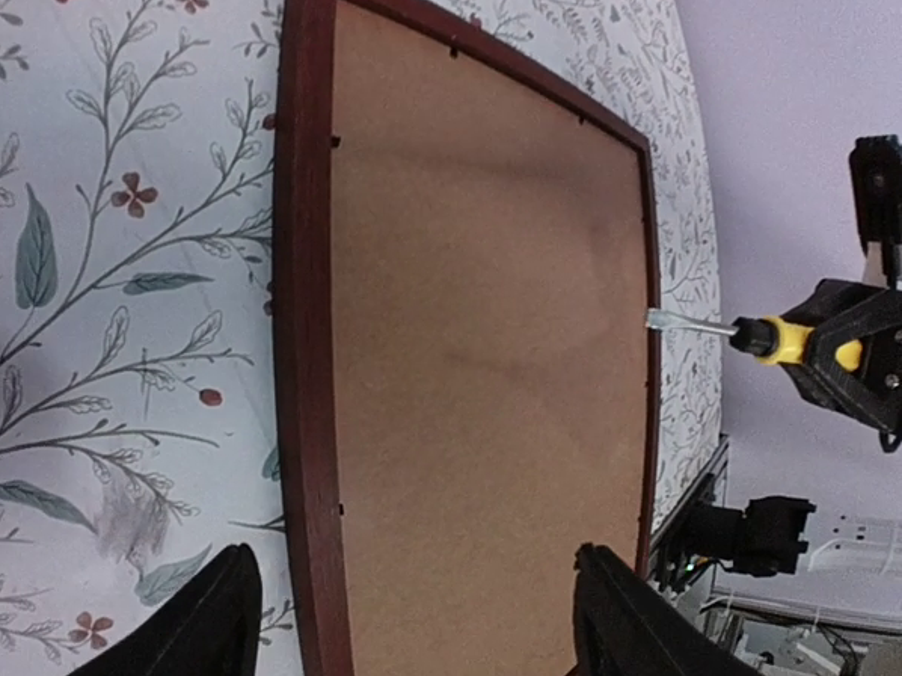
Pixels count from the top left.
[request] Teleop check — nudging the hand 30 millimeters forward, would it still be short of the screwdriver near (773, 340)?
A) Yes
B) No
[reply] A)
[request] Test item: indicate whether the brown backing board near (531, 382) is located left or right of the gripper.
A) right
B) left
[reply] A)
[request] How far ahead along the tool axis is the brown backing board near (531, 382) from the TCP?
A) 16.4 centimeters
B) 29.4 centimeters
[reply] A)
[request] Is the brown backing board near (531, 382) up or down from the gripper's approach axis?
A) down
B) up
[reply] A)
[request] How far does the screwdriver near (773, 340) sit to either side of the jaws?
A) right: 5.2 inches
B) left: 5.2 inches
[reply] A)
